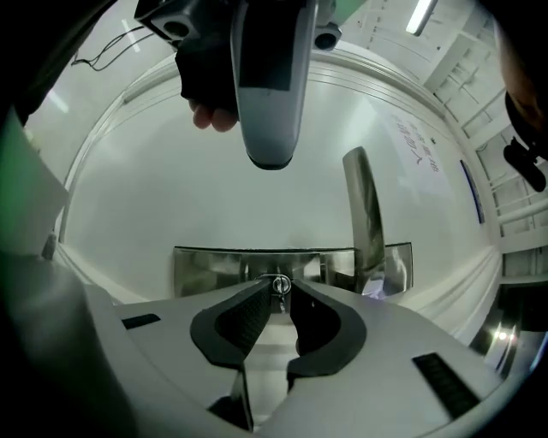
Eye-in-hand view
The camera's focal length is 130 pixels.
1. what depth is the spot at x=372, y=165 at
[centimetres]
17.6 cm
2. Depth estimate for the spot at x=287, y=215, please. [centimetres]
15.4 cm
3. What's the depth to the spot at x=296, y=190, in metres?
0.163 m
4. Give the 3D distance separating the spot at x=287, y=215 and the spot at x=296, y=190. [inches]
1.4 in
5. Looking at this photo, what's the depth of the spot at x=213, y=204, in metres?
0.158 m
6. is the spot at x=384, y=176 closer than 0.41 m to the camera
yes
